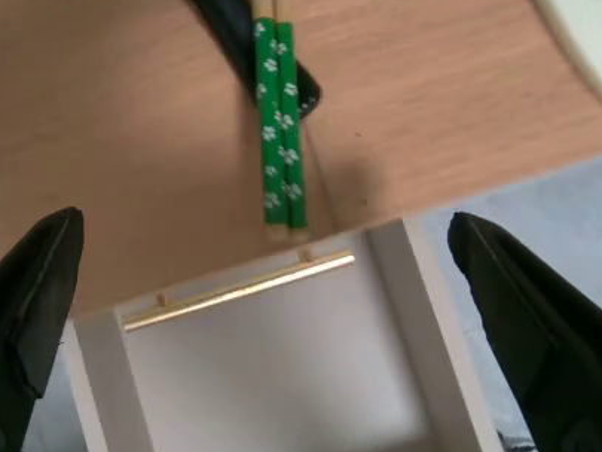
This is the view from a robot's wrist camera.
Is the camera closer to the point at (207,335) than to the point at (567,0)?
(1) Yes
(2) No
2
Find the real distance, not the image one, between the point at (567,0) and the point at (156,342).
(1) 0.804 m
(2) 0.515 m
2
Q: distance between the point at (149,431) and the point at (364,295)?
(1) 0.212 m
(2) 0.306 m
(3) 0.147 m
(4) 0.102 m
2
